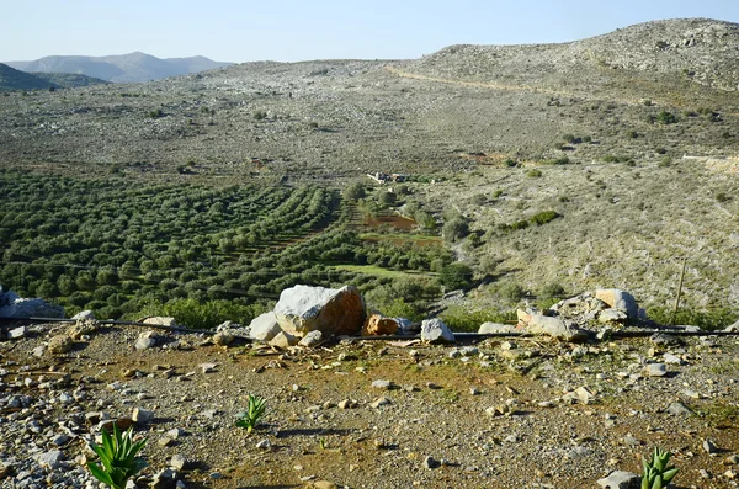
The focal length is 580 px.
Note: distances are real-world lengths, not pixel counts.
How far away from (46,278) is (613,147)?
45083mm

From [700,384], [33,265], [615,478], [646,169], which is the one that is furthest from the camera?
[646,169]

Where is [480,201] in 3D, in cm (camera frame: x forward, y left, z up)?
(3841, -736, 285)

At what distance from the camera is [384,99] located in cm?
7775

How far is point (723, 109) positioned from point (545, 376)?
197 feet

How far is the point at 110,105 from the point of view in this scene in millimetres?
72000

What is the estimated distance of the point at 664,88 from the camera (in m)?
64.6

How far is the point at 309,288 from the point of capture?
9.52m

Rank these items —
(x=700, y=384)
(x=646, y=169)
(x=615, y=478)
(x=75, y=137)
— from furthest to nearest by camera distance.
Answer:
(x=75, y=137)
(x=646, y=169)
(x=700, y=384)
(x=615, y=478)

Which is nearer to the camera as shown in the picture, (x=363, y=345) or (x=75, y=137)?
(x=363, y=345)

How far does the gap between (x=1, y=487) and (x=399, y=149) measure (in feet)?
176

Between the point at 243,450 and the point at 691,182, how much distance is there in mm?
31292

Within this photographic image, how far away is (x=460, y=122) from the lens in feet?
211

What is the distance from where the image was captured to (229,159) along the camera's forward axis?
5481 centimetres

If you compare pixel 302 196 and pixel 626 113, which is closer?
pixel 302 196

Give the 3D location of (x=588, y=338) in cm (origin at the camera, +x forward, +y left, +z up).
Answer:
(884, -332, -142)

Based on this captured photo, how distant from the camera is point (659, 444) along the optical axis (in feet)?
19.7

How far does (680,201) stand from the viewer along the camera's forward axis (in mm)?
28797

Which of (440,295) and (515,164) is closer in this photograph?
(440,295)

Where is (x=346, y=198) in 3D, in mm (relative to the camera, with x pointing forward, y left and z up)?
(43438, 1701, 3402)

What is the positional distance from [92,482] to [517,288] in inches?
748

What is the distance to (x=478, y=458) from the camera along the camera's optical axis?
5.85 meters

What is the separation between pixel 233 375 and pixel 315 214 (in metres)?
30.2
